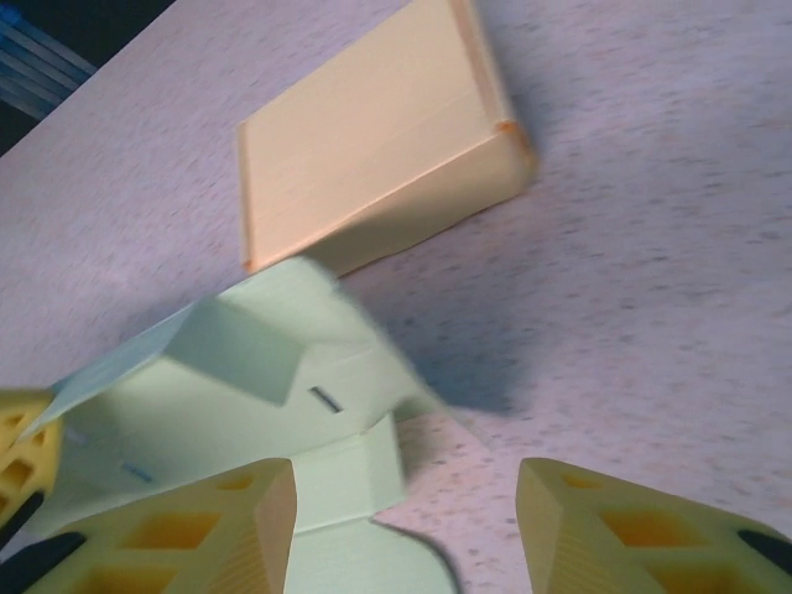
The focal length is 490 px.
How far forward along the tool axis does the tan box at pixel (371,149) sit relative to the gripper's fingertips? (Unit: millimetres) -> 169
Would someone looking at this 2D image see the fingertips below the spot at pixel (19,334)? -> yes
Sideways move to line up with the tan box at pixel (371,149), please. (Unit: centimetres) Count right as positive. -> -1.4
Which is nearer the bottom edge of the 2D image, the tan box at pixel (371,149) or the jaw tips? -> the jaw tips
